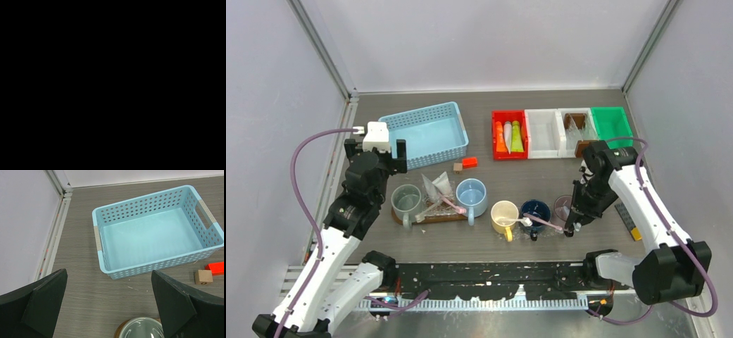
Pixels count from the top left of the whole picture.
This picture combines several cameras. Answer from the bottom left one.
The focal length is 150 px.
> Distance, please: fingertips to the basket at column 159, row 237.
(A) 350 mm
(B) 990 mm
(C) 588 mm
A
